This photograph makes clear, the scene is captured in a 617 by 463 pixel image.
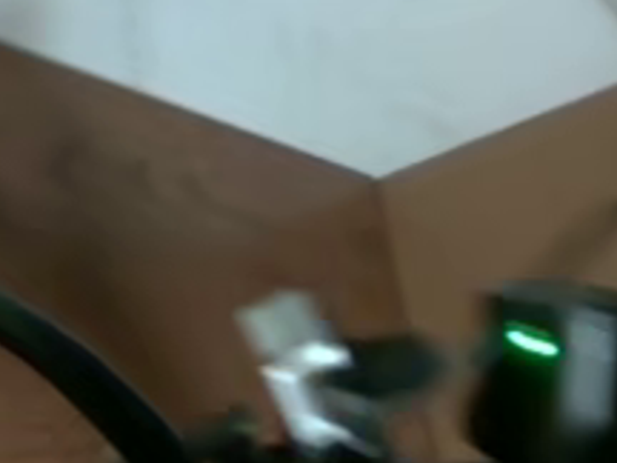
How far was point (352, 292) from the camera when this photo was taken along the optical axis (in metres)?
1.037

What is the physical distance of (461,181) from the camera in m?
1.112

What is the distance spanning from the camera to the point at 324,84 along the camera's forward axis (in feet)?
2.887

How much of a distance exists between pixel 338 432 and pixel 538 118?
82.0cm

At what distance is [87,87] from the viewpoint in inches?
29.57

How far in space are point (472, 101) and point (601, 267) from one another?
0.223 m

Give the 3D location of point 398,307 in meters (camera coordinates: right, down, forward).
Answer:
(0.104, 0.089, 1.121)

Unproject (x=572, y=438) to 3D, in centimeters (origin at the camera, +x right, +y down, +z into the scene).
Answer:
(9.5, 7.5, 34.8)

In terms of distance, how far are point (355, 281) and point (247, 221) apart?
0.646ft

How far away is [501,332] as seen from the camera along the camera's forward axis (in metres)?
0.354

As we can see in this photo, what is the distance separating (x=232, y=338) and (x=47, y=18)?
0.320 metres

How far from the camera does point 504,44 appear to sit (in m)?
0.880

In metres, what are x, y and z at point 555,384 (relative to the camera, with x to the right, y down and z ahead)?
(0.088, 0.055, 0.346)

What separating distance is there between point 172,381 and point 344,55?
323 millimetres

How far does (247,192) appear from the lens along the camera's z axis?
912 mm

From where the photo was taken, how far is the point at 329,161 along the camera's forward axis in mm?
1085

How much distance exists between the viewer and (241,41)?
76.4 cm
